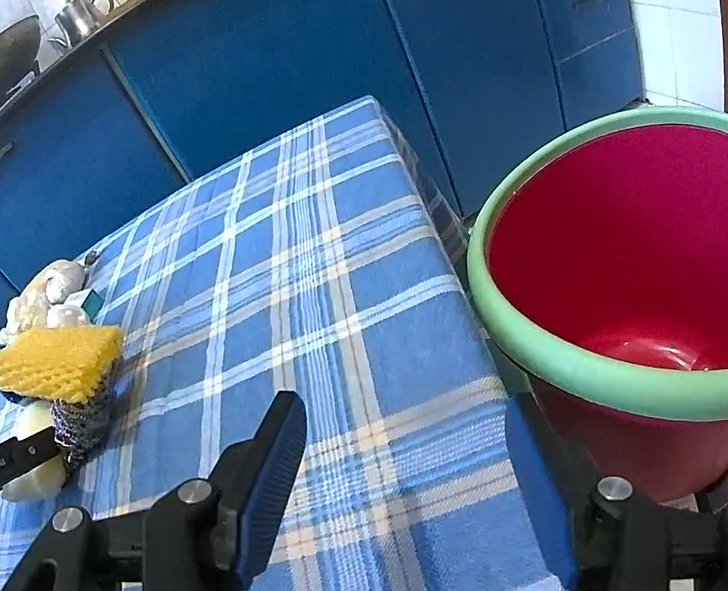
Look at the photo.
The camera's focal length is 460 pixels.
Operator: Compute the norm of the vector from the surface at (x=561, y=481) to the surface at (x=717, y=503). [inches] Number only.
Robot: 14.6
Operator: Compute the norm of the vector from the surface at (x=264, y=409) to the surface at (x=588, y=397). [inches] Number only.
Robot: 6.0
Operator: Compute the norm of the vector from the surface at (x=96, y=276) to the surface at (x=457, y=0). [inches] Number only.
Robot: 31.9
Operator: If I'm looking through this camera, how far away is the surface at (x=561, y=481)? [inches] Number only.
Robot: 3.0
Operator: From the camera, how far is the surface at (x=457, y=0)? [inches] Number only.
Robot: 30.3
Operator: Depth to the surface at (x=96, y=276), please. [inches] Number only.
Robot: 17.9
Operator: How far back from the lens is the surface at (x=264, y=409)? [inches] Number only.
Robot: 8.7
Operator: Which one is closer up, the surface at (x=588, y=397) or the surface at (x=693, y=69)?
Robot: surface at (x=588, y=397)
